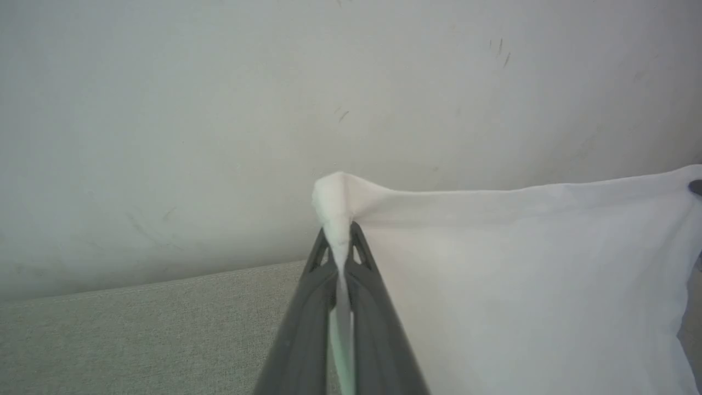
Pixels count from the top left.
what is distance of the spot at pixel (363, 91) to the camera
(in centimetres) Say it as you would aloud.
twenty-seven centimetres
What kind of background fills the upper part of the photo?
A pale, scuffed, plain surface
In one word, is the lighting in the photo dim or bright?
Dim
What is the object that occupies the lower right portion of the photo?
A piece of white fabric
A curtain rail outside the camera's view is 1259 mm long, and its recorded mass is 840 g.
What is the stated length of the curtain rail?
The stated length of the curtain rail is 1259 mm.
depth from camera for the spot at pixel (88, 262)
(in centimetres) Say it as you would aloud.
thirty-six centimetres
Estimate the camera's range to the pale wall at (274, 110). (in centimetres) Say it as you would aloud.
twenty-seven centimetres
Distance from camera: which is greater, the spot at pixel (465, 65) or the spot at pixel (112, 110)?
the spot at pixel (465, 65)
